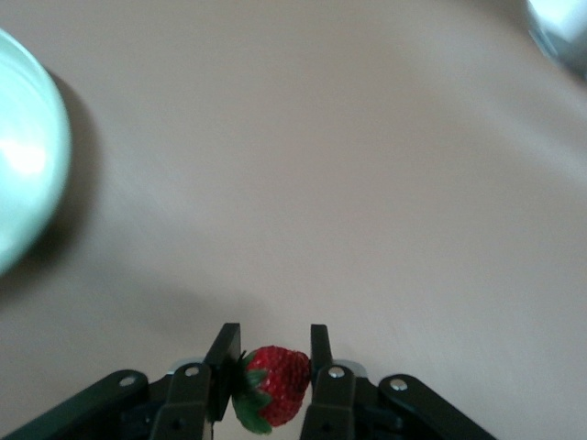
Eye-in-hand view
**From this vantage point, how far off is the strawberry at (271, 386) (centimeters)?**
13.5

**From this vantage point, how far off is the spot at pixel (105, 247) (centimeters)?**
23.8

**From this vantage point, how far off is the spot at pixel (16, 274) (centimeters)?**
23.1

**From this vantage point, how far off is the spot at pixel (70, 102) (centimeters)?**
25.5

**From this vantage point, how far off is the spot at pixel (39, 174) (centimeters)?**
23.3

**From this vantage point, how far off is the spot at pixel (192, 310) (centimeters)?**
23.4

